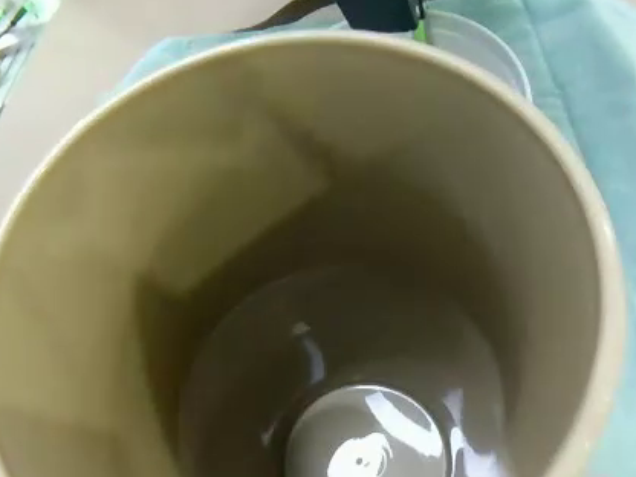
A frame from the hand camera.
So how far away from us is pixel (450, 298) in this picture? Maybe 13.4cm.
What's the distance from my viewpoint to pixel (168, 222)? I'd say 11.0cm.
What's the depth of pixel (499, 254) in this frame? Around 10.3cm.
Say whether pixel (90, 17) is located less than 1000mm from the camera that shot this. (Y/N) Y
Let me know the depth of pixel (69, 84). The camera is 39.5cm from pixel (69, 84).
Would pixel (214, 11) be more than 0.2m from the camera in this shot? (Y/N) Y
